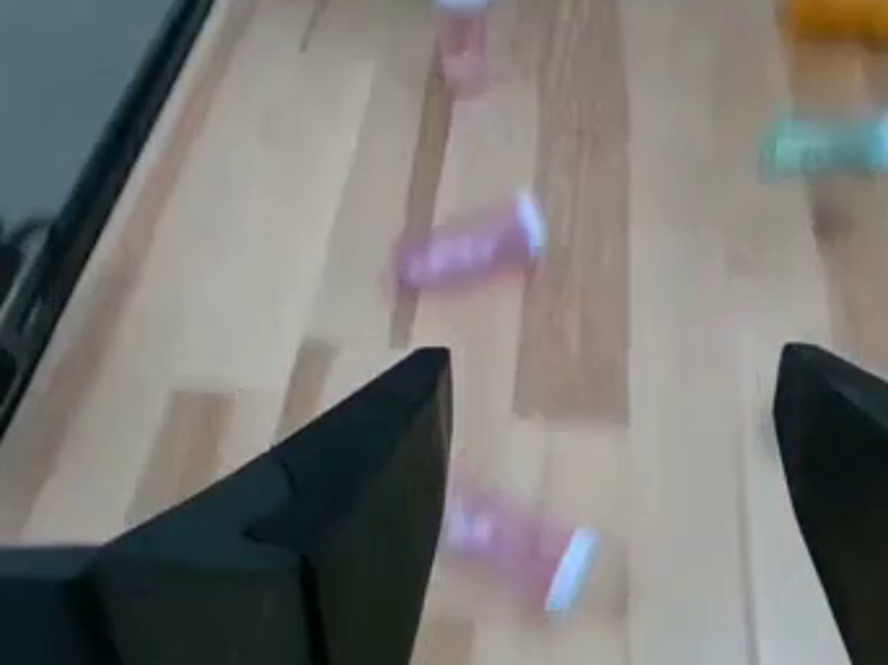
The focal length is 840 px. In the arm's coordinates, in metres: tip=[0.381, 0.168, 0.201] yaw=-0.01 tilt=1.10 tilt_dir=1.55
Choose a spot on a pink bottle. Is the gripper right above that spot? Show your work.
Pink bottle: at (485, 244)
Spot straight below the gripper: below the picture
Offset right in the picture ≈ -0.030 m
Offset up in the picture ≈ 0.187 m
Picture right, in the arm's axes = (cos(yaw), sin(yaw)) = (cos(-0.01), sin(-0.01)) = (1.000, -0.010)
Picture up, in the arm's axes = (-sin(yaw), cos(yaw)) = (0.010, 1.000)
Move = offset right × picture right + offset up × picture up = -0.030 × (1.000, -0.010) + 0.187 × (0.010, 1.000) = (-0.028, 0.187) m
New position = tip + move = (0.381, 0.168) + (-0.028, 0.187) = (0.353, 0.355) m
Distance to move = √((-0.028)² + 0.187²) = 0.189 m
Lined up (within 0.02 m)? 0.189 ≥ 0.02, so no
